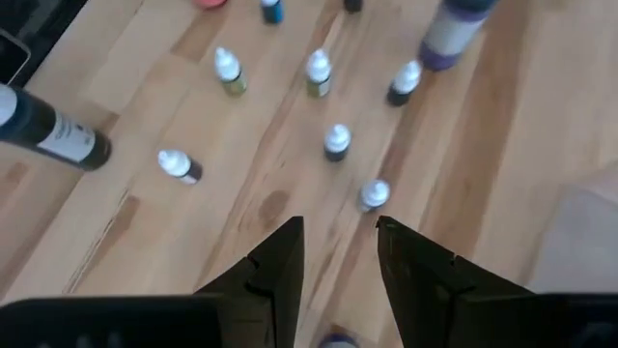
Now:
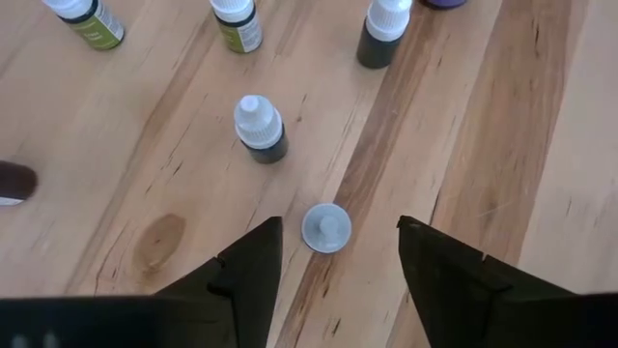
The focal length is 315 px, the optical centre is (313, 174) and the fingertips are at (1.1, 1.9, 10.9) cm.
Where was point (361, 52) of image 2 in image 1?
[389, 97]
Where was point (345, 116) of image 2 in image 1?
[380, 134]
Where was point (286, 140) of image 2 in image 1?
[347, 147]
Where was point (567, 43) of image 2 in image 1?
[515, 92]
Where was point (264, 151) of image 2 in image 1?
[336, 153]
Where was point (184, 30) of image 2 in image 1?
[282, 84]
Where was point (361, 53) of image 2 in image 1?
[389, 98]
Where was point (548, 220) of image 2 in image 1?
[503, 198]
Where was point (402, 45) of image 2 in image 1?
[413, 92]
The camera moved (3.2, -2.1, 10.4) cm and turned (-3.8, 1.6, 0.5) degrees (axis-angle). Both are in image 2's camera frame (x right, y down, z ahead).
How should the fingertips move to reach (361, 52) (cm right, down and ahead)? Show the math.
Same point in image 1: (389, 97)
Lens distortion: small, but the point shifts too little to triangulate reliably
Depth by eye ≈ 15.4 cm
Right of the camera = (x − centre x) × depth / focal length = (361 − 313) × 15.4 / 315 = 2.3 cm
Down from the camera = (y − centre y) × depth / focal length = (52 − 174) × 15.4 / 315 = -6.0 cm
Offset = (right, down, depth) − fingertips = (2.3, -6.0, 15.4) − (1.1, 1.9, 10.9) = (1.2, -7.9, 4.5) cm
Between the fingers? no
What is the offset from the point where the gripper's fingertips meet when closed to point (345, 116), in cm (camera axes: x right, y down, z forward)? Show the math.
Same point in image 1: (380, 134)
Lens distortion: small
With the camera's turn undone = (380, 134) rotated by (3.8, -1.6, -0.5) degrees = (371, 112)
Disparity in x = 371 − 345 = 26 px
Pixels from centre = 371 − 313 = 58 px
Depth = (focal length × move right − pixels from centre × move ahead) / disparity = (315 × 3.2 − 58 × 10.4) / 26 = (1008 − 603.2) / 26 = 404.8 / 26 = 15.6 cm
Right of the camera = (x − centre x) × depth / focal length = (345 − 313) × 15.6 / 315 = 1.6 cm
Down from the camera = (y − centre y) × depth / focal length = (116 − 174) × 15.6 / 315 = -2.9 cm
Offset = (right, down, depth) − fingertips = (1.6, -2.9, 15.6) − (1.1, 1.9, 10.9) = (0.5, -4.8, 4.7) cm
Between the fingers? no
